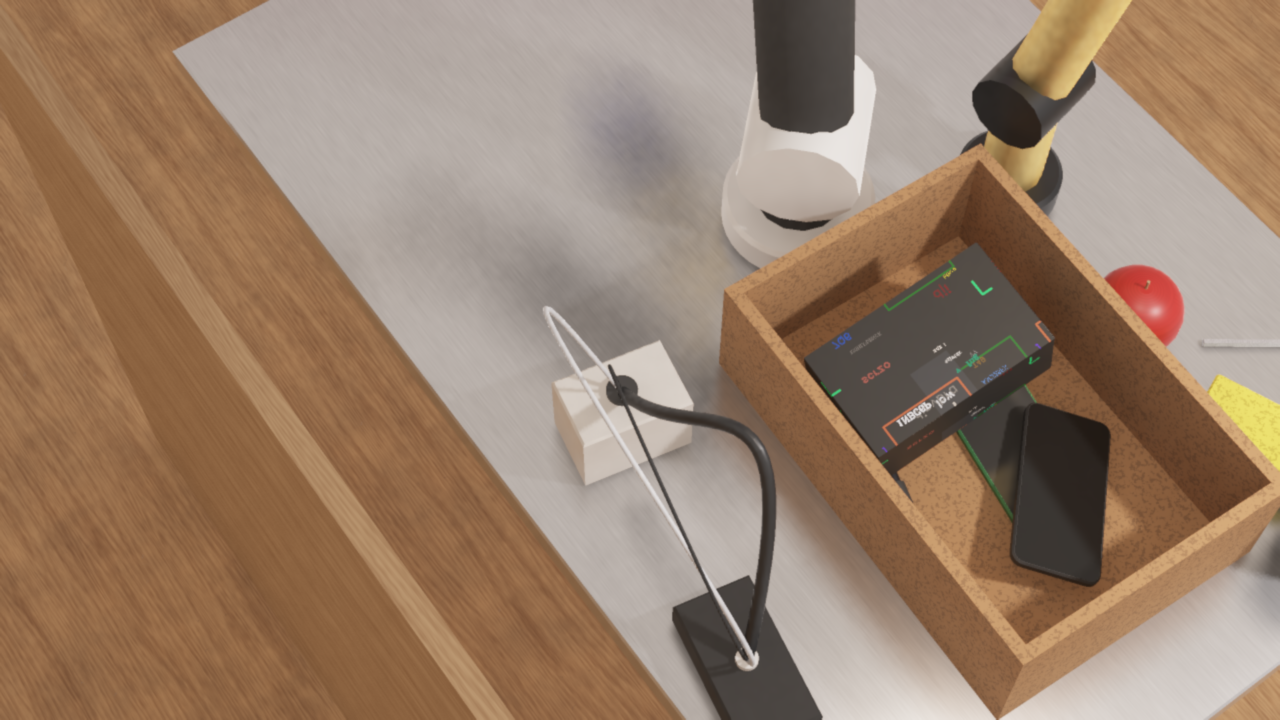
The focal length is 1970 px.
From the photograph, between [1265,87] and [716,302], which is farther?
[1265,87]

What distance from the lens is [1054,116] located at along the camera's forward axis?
1.608m

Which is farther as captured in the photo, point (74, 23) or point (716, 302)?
point (74, 23)

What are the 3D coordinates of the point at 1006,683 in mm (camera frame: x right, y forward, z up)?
(272, 1463, -240)

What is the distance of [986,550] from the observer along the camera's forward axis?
62.53 inches

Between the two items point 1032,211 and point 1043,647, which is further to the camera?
point 1032,211

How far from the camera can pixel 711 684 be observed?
4.934 feet

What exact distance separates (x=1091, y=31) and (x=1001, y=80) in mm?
109

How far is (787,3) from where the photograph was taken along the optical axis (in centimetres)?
144.8

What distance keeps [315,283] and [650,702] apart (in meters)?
0.686

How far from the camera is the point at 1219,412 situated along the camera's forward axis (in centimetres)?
151.8

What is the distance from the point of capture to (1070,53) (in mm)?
1535

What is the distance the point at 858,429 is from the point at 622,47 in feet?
1.626

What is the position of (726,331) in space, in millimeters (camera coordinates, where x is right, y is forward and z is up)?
(71, 1619, 23)

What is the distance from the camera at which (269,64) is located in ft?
6.022

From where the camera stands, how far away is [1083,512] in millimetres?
1582

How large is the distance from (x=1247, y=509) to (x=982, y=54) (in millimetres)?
556
